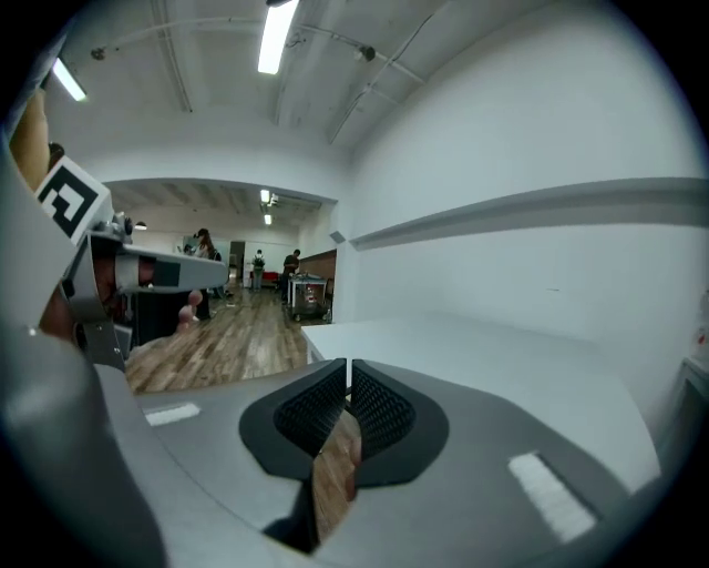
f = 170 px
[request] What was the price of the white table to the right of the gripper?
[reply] The price of the white table cannot be determined from the photo.
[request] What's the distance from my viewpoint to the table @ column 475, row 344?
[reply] 0.50 m
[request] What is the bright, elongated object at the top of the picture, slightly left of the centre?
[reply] It is a ceiling light that is switched on.
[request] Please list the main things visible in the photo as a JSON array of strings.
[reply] ["gripper", "black-and-white square marker", "hand", "white table", "wood-look floor", "people", "ceiling lights", "white walls", "ceiling pipes"]
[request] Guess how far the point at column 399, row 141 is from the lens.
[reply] 1.37 m
